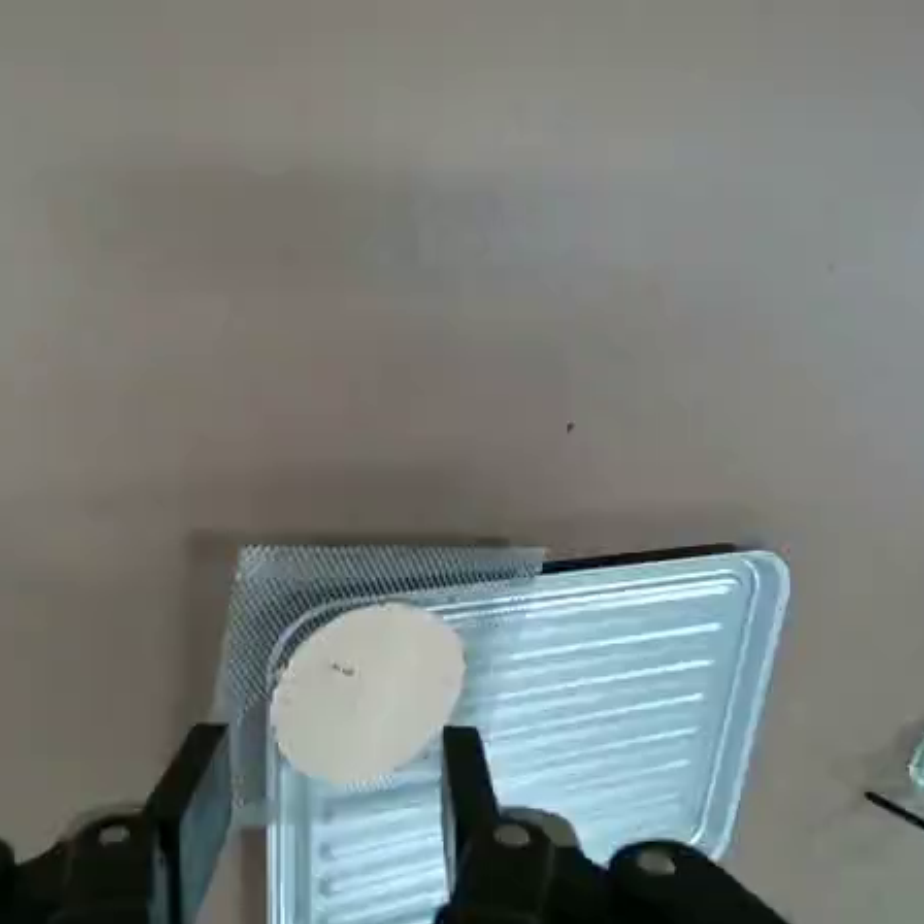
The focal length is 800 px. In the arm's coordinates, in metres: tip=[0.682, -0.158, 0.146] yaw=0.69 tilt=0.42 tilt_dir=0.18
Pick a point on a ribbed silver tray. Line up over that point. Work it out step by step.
Ribbed silver tray: at (613, 679)
Going straight down, the gripper lands at: (213, 524)
Gap right in the image ≈ 0.180 m
Gap up in the image ≈ -0.103 m
Image right, in the arm's axes = (cos(yaw), sin(yaw)) = (cos(0.69), sin(0.69)) = (0.771, 0.637)
Image up, in the arm's axes = (-sin(yaw), cos(yaw)) = (-0.637, 0.771)
Move = gap right × image right + gap up × image up = 0.180 × (0.771, 0.637) + (-0.103) × (-0.637, 0.771) = (0.204, 0.035) m
Target = tip + move = (0.682, -0.158) + (0.204, 0.035) = (0.886, -0.123) m
Distance to move = √(0.204² + 0.035²) = 0.207 m
Already lined up (within 0.02 m)? 0.207 ≥ 0.02, so no
